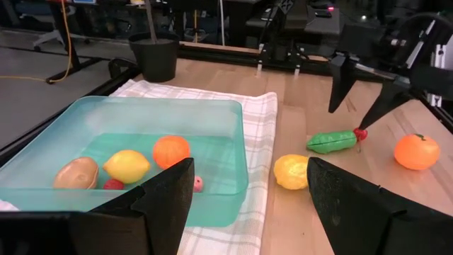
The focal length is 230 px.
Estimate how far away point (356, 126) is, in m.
0.445
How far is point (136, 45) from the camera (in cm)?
51.1
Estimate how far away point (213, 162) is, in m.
0.344
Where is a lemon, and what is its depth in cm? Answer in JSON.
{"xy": [127, 165], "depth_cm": 28.3}
